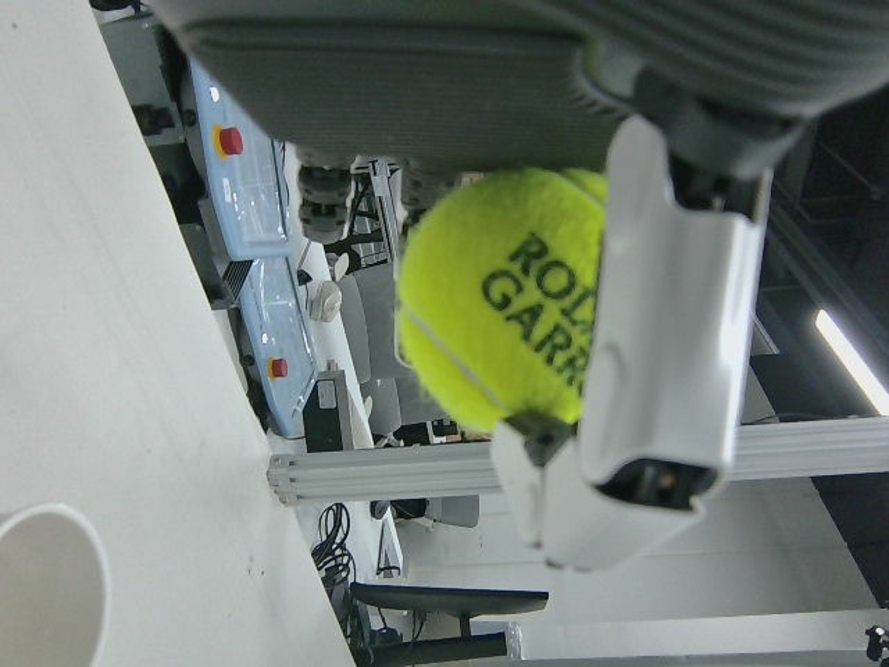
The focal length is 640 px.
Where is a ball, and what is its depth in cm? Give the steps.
Position in the image: (497, 274)
Opposite edges: (480, 428), (511, 171)
Span in pixels = √((511 − 480)² + (428 − 171)²) = 259 px
Actual span ≈ 4.6 cm
Depth = focal length × actual span ÷ span in pixels = 640 × 4.6 ÷ 259 = 11.4 cm
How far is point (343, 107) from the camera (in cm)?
8.5
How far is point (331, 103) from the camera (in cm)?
8.4
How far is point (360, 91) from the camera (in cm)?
8.1
